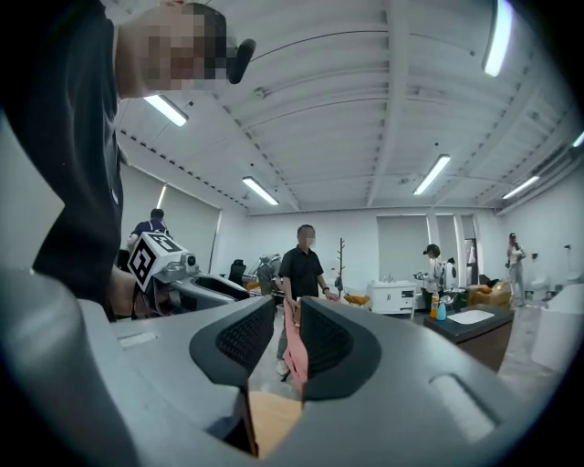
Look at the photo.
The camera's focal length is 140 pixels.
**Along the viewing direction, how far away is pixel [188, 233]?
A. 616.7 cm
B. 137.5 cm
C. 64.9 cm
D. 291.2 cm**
D

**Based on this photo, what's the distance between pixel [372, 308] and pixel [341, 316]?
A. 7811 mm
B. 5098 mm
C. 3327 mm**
C

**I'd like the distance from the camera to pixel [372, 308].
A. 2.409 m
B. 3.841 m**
A

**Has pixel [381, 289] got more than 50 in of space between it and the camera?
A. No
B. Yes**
B

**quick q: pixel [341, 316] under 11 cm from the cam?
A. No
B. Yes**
B

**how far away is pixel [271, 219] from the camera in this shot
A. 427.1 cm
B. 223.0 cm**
A

